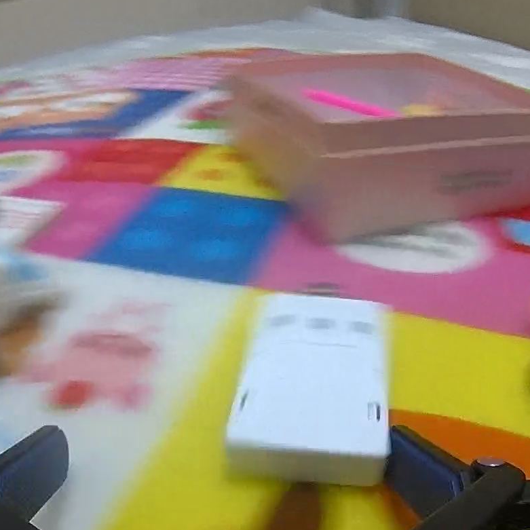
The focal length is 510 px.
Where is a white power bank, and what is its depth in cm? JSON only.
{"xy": [313, 391], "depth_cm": 14.4}
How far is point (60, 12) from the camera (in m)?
1.747
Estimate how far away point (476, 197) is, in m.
0.273
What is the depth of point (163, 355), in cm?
20.2
